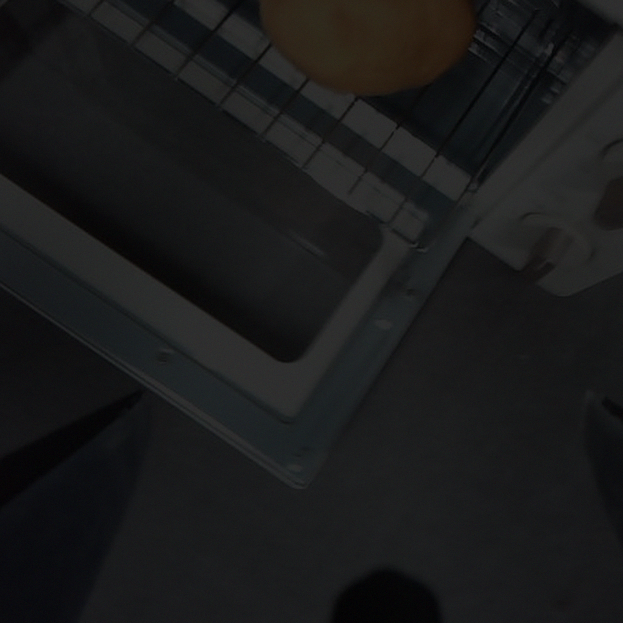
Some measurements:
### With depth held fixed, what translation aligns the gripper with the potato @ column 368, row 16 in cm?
0.3 centimeters to the left / 8.1 centimeters up

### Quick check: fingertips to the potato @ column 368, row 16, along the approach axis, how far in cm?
13.0 centimeters

